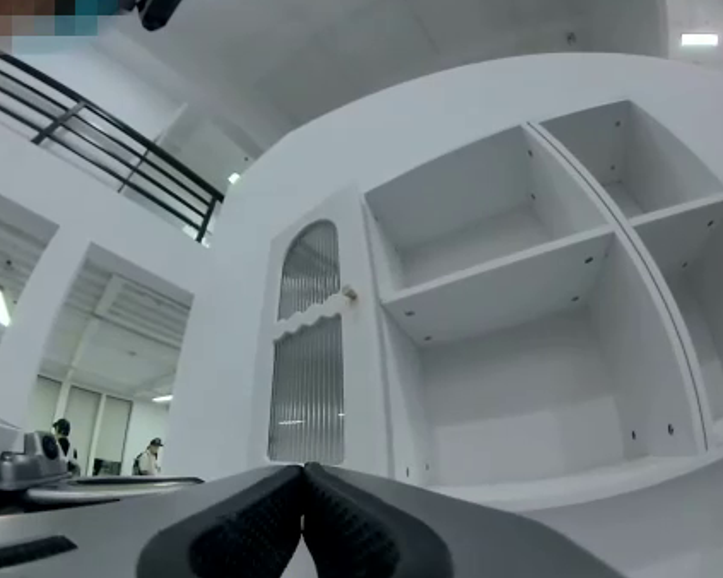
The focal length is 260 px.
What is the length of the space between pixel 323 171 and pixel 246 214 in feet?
2.212

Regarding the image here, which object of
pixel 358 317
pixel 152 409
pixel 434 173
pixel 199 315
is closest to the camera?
pixel 358 317

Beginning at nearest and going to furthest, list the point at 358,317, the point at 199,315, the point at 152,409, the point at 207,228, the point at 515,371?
the point at 358,317
the point at 515,371
the point at 199,315
the point at 207,228
the point at 152,409

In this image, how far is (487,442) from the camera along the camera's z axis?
453 mm

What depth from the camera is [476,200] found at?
657mm

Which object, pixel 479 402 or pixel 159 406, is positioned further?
pixel 159 406

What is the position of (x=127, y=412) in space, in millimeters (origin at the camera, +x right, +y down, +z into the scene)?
(-5836, 3020, 4320)

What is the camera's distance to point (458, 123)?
98.7 centimetres

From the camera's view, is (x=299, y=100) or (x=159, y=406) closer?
(x=299, y=100)

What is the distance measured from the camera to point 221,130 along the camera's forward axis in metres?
3.027

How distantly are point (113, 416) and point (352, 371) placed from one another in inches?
298.45

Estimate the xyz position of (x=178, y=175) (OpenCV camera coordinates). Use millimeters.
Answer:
(-1728, -1209, 2097)

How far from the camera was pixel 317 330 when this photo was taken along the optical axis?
1.555 ft

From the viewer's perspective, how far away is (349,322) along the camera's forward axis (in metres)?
0.433

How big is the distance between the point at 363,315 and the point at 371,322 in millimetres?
22

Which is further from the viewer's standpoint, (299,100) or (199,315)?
(299,100)

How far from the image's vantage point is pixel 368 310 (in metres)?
0.428

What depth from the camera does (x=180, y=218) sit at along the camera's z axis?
1910 millimetres

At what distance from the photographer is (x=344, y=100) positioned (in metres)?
3.748

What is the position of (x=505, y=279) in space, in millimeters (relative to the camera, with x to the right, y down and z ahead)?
(228, -19, 405)

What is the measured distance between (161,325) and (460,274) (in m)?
2.752

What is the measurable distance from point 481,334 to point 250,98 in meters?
4.559

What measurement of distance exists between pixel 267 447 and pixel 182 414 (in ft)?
3.349
